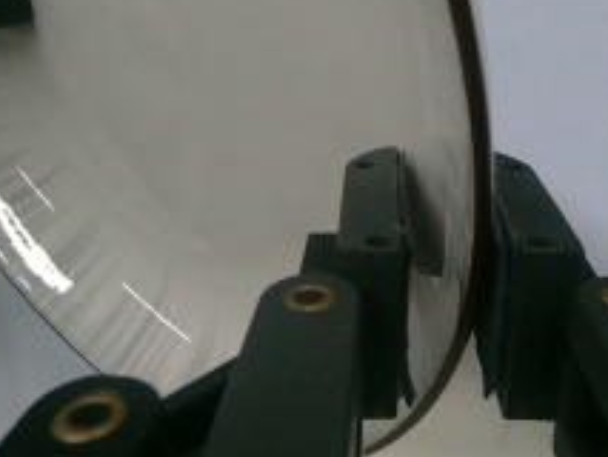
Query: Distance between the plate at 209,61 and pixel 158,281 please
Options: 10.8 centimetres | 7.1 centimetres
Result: 7.1 centimetres
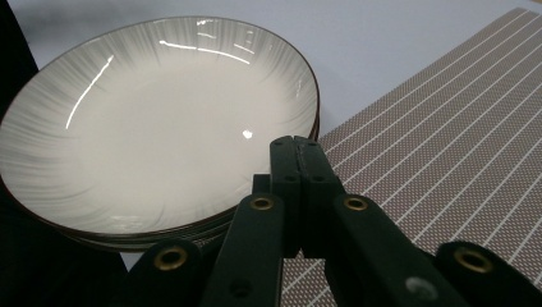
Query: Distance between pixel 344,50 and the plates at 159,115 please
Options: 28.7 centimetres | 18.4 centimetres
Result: 18.4 centimetres
